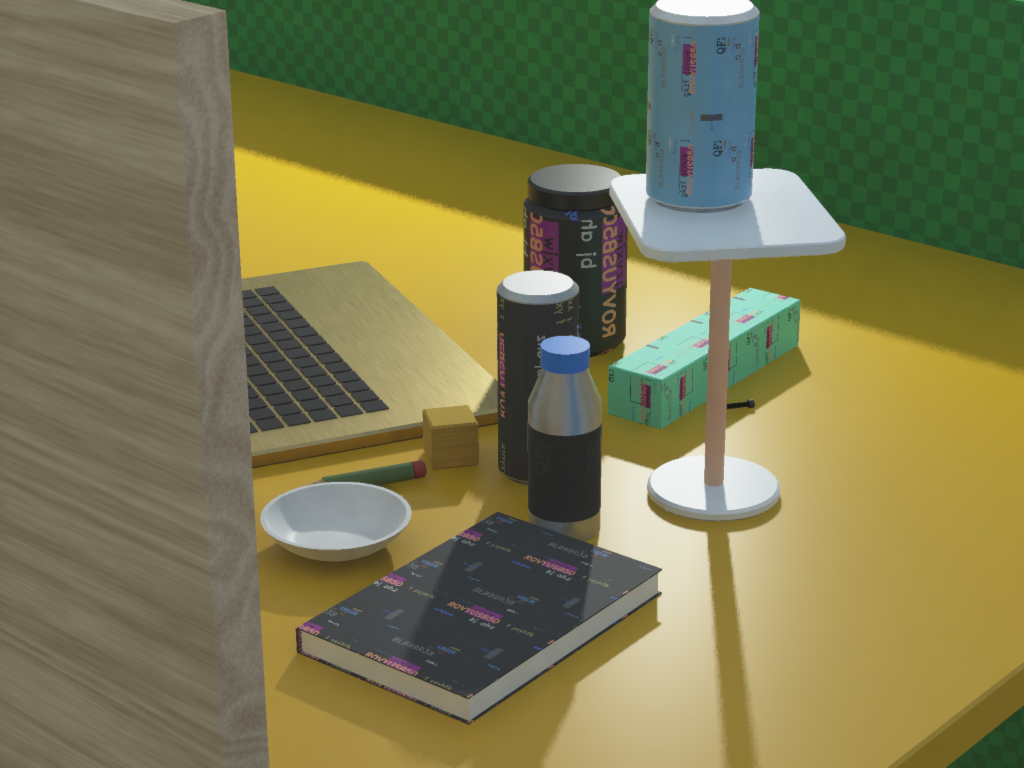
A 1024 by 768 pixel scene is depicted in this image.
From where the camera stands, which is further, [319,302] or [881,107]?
[881,107]

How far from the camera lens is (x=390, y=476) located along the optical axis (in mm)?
1429

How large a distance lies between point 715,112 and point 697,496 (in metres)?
0.25

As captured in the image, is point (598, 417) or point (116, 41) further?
point (598, 417)

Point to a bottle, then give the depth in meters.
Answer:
(565,441), 1.327 meters

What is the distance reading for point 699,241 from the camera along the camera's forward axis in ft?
4.21

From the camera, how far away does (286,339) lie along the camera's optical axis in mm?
1637

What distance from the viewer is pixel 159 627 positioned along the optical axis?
719mm

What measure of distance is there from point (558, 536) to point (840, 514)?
19.2cm

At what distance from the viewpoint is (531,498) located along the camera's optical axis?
53.43 inches

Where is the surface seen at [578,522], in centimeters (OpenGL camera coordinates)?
(4.1, -8.6, -135.1)

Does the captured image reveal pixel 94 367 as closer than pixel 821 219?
Yes

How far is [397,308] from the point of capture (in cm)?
169.5

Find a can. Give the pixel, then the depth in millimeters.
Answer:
(701, 104), 1302 millimeters

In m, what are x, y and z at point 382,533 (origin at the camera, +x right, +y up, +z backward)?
(-0.081, -0.093, -1.359)

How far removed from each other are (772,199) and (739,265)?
460 millimetres

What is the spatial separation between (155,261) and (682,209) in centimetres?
70.9

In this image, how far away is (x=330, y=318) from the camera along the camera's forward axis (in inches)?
65.99

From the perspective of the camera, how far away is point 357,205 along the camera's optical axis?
196.4cm
